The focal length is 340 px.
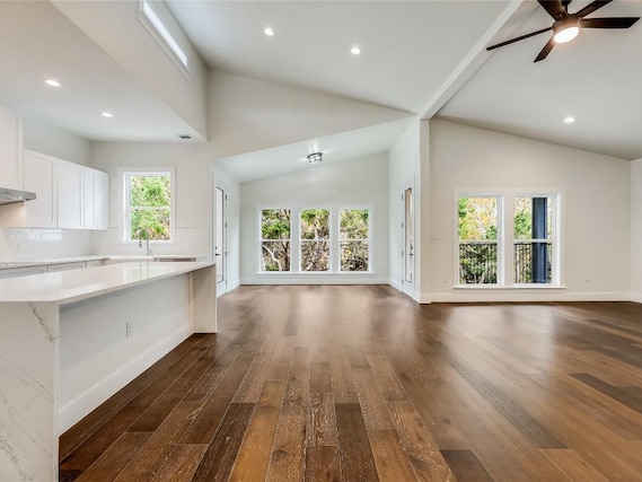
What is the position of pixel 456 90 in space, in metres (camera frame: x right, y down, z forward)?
(1.93, -2.14, 4.76)

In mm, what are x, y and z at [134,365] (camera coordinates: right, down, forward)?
(-1479, 987, 2683)

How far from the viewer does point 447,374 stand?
8.96ft

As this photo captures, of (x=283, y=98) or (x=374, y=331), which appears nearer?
(x=374, y=331)

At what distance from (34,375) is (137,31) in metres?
3.60

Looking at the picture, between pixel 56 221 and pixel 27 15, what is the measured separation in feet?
9.79

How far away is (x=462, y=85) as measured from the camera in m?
4.62

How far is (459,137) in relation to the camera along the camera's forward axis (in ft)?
19.7

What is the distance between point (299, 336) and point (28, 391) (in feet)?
8.52

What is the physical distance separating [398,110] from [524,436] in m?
5.23

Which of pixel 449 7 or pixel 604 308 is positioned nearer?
pixel 449 7

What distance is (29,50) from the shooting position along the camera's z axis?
3.01m

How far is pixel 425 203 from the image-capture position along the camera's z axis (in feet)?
19.1

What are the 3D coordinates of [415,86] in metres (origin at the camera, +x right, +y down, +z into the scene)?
(1.40, -2.28, 4.94)

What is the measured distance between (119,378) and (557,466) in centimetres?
276

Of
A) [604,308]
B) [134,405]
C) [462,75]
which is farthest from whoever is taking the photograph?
[604,308]

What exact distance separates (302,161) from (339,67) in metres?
2.86

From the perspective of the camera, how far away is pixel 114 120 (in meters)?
4.79

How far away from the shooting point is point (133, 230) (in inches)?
235

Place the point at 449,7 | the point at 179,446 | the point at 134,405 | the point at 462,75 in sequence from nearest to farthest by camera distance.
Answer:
the point at 179,446, the point at 134,405, the point at 449,7, the point at 462,75

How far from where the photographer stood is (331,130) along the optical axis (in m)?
5.88

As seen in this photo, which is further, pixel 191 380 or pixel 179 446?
pixel 191 380

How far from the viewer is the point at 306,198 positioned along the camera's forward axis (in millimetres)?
8519
